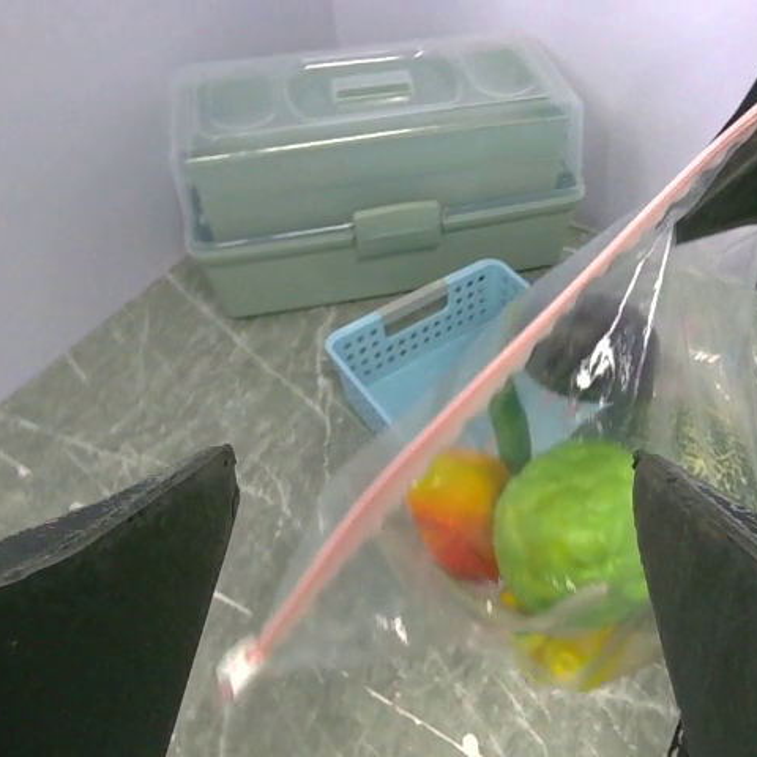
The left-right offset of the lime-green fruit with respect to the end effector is 0.045 meters to the right.
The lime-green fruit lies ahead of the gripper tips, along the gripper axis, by 0.033 meters.
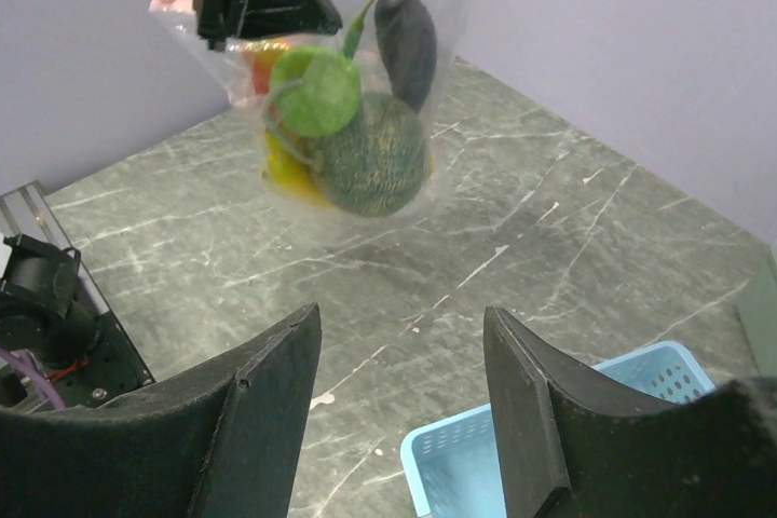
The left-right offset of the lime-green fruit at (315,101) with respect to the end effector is 0.078 meters to the left.
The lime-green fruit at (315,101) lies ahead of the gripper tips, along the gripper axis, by 0.250 meters.
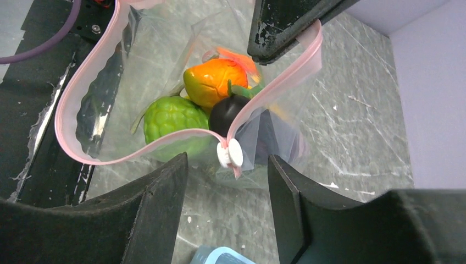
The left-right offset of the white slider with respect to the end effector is 0.002 meters to the right.
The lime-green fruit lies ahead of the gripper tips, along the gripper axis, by 0.079 meters.
